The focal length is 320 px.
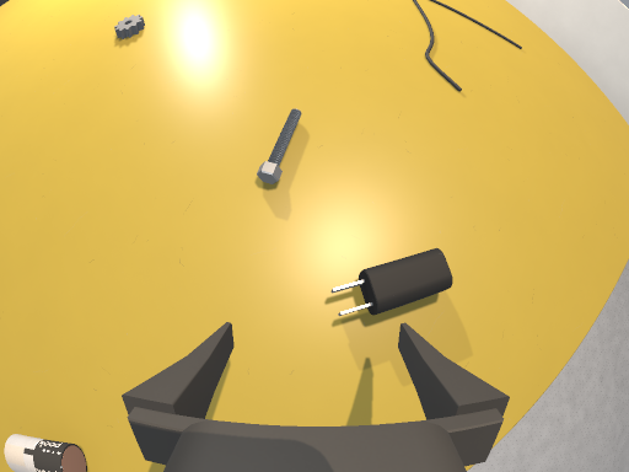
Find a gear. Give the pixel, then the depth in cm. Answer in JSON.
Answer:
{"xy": [129, 26], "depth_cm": 23.6}

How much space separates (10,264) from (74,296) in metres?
0.072

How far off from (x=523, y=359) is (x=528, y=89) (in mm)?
283

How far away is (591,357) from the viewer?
93.9 cm

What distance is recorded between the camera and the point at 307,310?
0.552 feet

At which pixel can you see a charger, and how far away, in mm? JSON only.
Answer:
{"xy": [402, 282], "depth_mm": 157}

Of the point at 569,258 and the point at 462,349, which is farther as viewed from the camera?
the point at 569,258

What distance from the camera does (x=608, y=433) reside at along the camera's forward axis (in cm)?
80.6

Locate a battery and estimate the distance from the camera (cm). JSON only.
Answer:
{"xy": [43, 455], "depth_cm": 9.7}

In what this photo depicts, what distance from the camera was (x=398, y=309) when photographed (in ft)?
0.567

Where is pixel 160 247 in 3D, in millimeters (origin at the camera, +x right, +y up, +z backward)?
(-90, -7, -172)

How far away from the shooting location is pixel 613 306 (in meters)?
1.035

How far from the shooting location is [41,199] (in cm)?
17.5

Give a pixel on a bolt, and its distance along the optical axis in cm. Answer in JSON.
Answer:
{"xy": [270, 167], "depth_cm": 18.4}

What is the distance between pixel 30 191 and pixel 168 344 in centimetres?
17.1

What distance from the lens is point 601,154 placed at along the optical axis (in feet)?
0.833

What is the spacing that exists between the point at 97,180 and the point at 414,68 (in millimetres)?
276

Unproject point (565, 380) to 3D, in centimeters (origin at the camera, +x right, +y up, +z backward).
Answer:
(99.8, -57.3, -90.0)

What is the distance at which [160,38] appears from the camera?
244 mm
